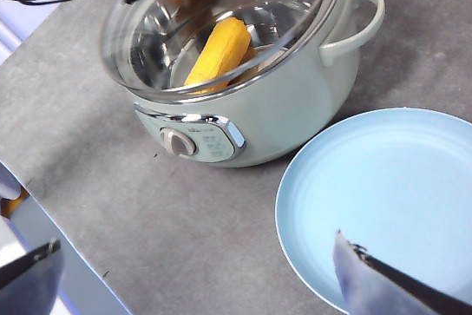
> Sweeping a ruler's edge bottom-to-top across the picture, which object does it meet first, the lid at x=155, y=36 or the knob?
the knob
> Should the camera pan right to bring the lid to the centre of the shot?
no
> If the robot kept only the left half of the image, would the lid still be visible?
yes
